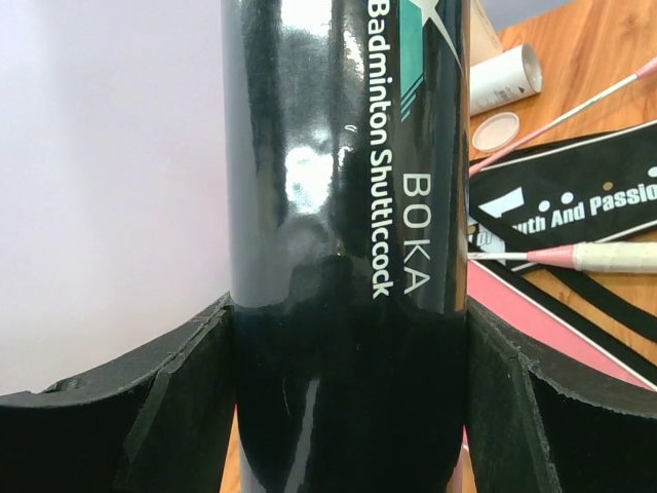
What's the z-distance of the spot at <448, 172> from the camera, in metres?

about 0.104 metres

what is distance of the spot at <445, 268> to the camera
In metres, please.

about 0.106 metres

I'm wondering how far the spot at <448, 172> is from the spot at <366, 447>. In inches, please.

about 2.6 inches

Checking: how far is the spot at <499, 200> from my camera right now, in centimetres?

about 49.8 centimetres

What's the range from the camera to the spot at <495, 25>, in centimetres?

about 78.5 centimetres

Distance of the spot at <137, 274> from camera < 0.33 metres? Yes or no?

no

